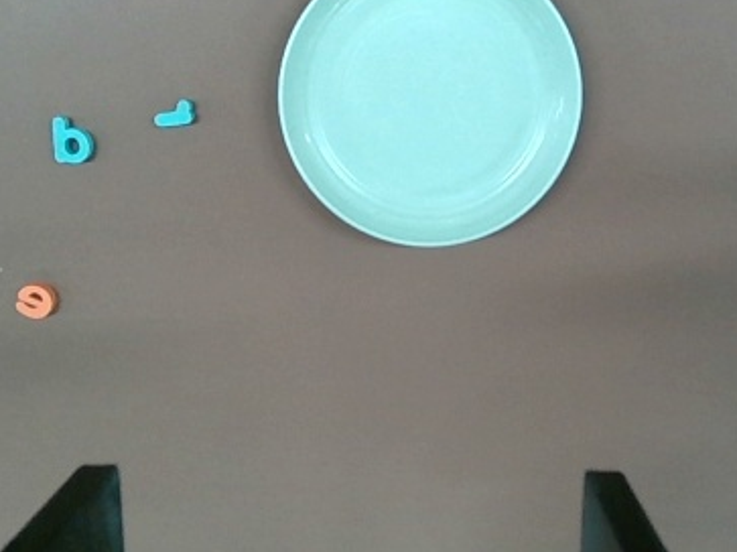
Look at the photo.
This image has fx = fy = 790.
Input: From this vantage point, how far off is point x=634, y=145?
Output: 52.8 centimetres
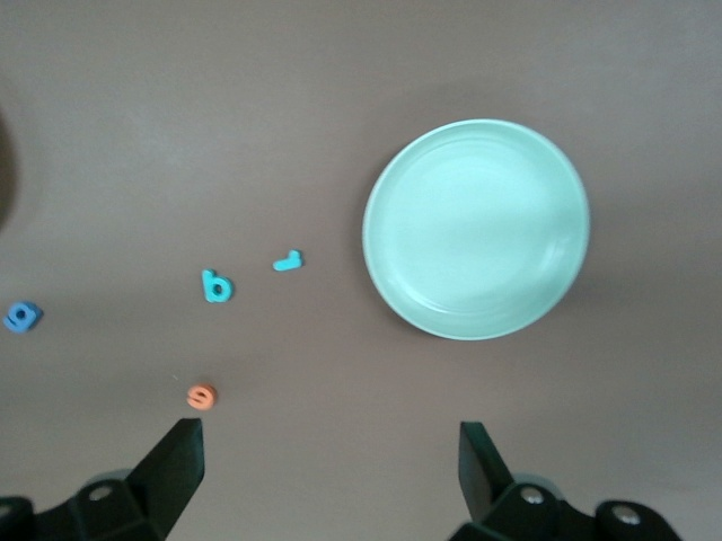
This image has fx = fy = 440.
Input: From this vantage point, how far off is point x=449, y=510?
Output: 47.8 centimetres
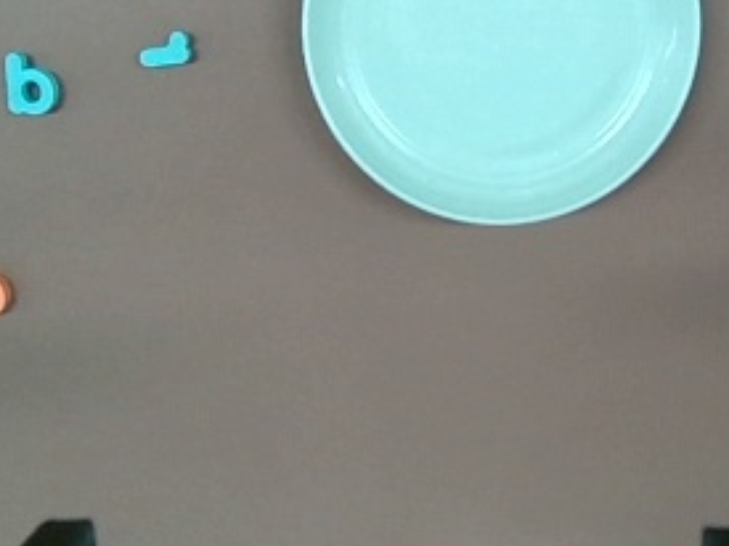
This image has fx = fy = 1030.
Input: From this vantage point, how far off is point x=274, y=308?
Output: 58.3 centimetres
